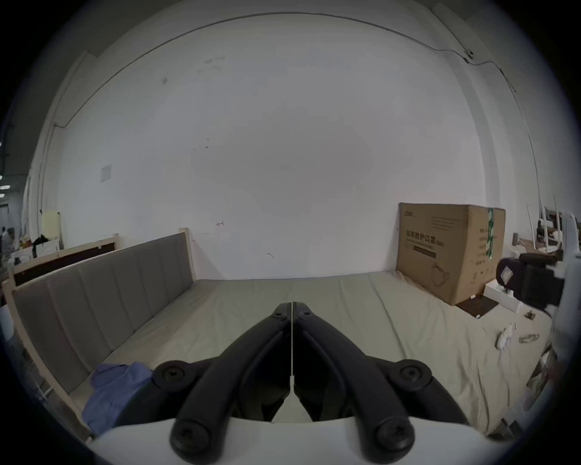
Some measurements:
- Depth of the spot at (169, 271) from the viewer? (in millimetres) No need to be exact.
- 817mm
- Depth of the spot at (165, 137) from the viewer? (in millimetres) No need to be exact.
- 973mm
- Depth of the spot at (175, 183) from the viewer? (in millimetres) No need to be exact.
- 1031mm
